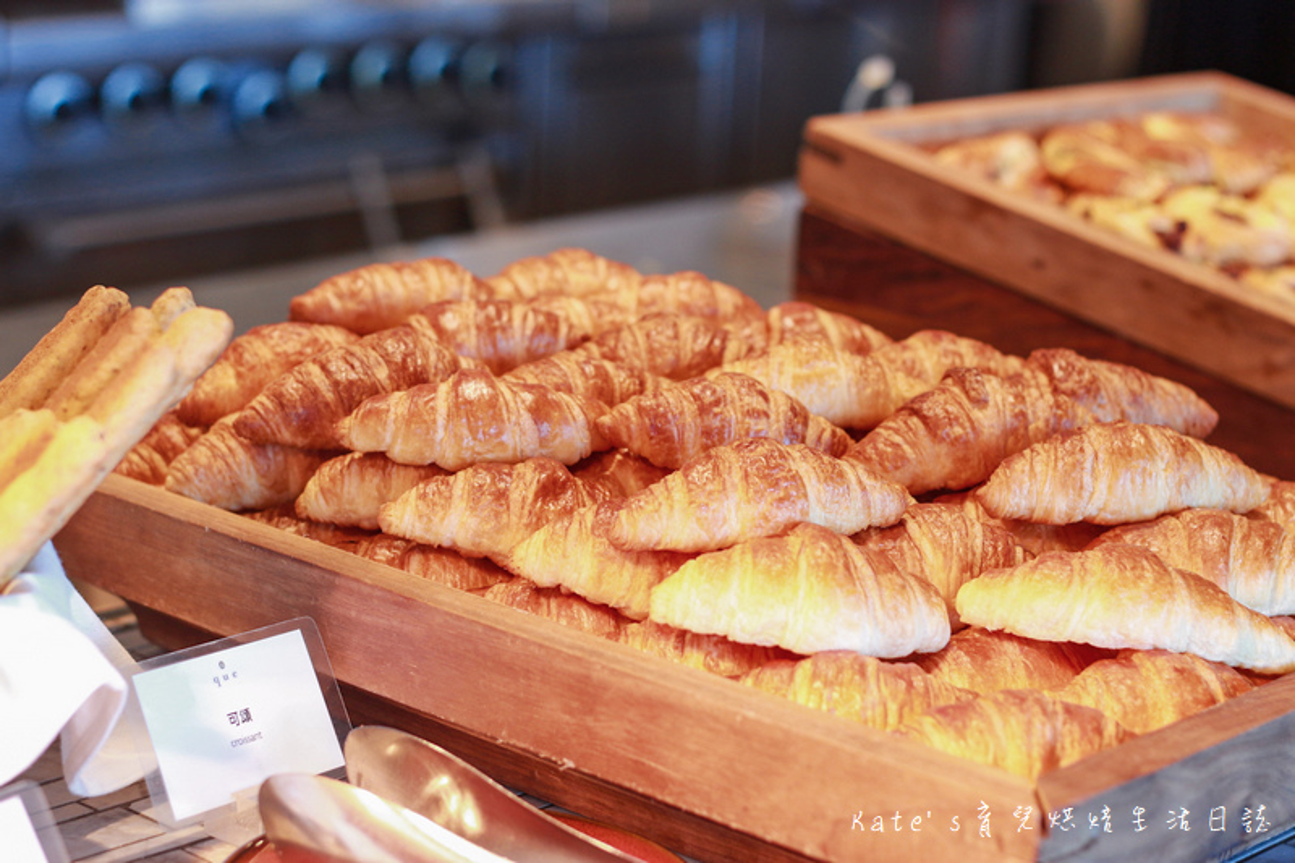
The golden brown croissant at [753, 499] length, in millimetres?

I'd say 117 millimetres.

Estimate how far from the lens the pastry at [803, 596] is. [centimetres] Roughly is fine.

About 75 centimetres.

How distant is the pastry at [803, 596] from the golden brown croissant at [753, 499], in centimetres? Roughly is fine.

I get 6 centimetres.

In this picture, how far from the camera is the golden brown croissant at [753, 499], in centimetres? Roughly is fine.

79 centimetres, roughly.

